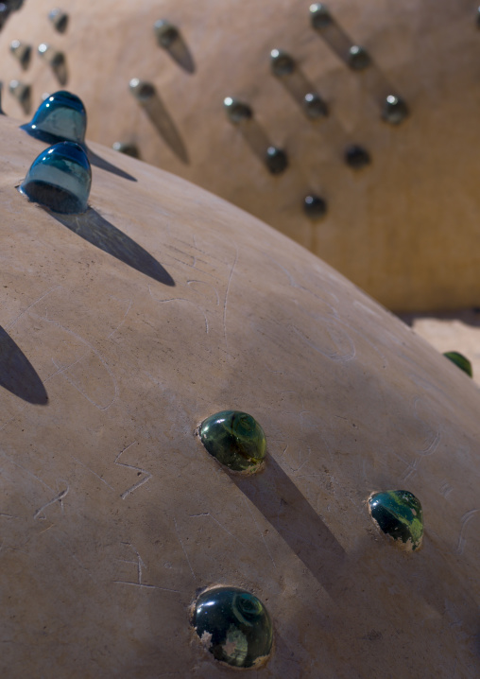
[request] Width of the glass bead at (233, 626) please. I need it in mm. No need to be exact.
[reply] Approximately 90mm
